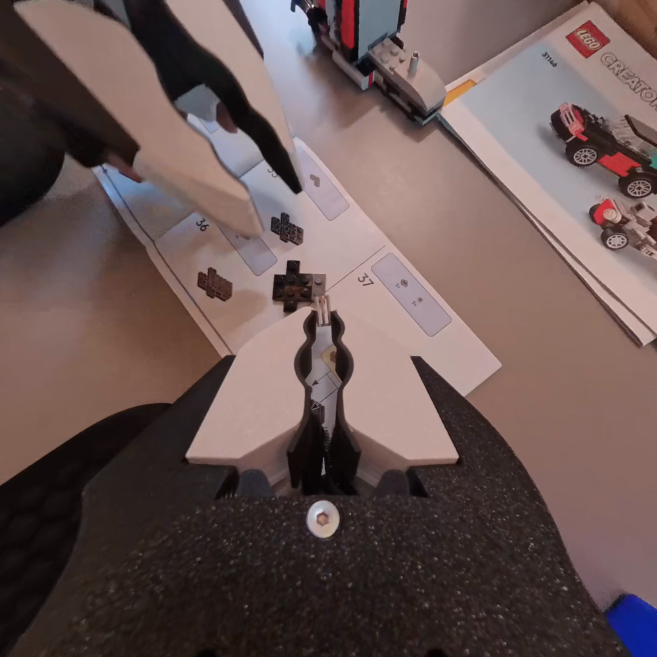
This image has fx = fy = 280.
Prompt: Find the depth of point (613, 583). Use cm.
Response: 13.4 cm

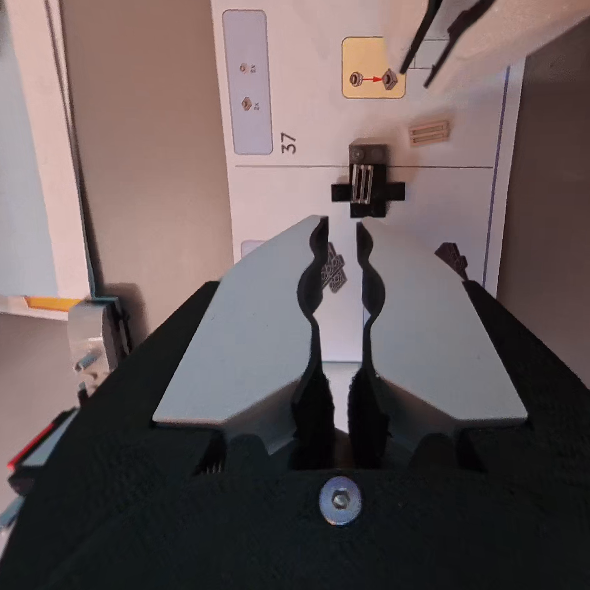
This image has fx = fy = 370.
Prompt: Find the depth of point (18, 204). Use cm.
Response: 18.3 cm

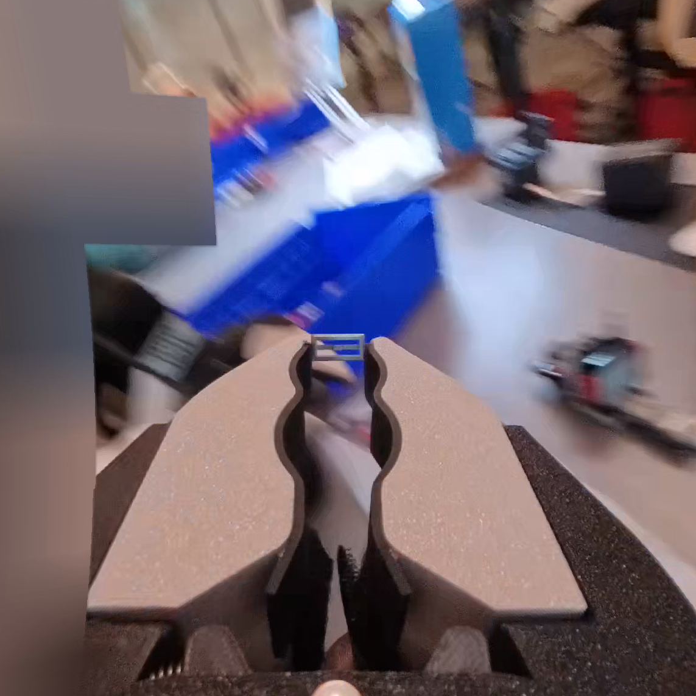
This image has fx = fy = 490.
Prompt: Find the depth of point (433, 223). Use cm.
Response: 56.2 cm

